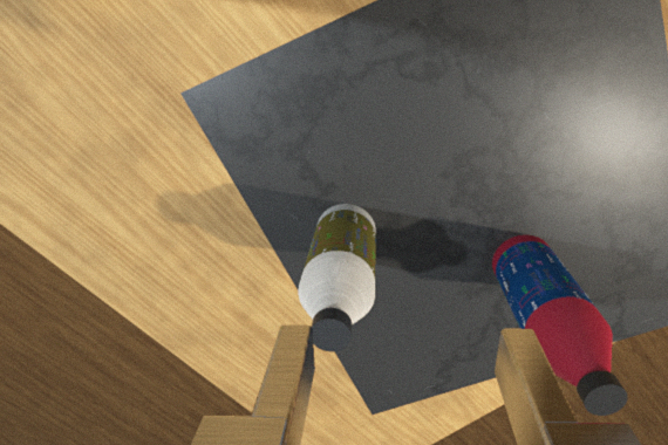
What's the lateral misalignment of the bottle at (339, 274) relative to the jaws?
About 0.041 m to the left, I think.

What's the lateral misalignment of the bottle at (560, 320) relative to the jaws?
About 0.136 m to the right, I think.

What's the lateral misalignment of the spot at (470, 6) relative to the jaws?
About 0.069 m to the right, I think.

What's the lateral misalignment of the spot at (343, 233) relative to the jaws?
About 0.042 m to the left, I think.

